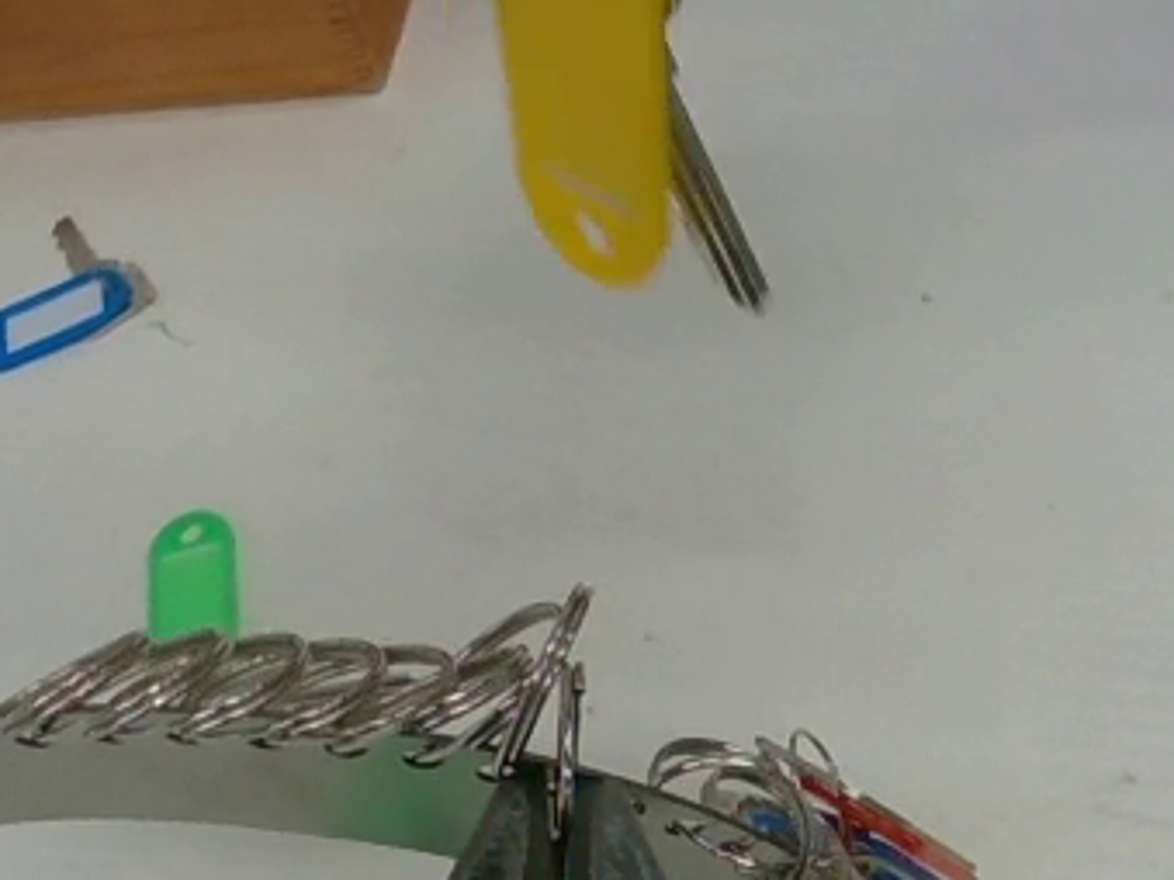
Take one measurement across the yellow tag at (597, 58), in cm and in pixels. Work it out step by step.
True size: about 1.6 cm
Endpoints: (508, 70), (666, 49)
Size in the image = sqrt((666 - 508)^2 + (70 - 49)^2) = 159 px
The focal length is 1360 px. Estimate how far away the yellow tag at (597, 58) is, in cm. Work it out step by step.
Distance from the camera = focal length * true size / size in the image = 1360 * 1.6 / 159 = 13.7 cm
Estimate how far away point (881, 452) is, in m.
0.300
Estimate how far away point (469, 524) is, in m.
0.314
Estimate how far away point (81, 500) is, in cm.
34.4
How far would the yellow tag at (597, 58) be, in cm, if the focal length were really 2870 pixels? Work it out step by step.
Distance from the camera = focal length * true size / size in the image = 2870 * 1.6 / 159 = 28.9 cm
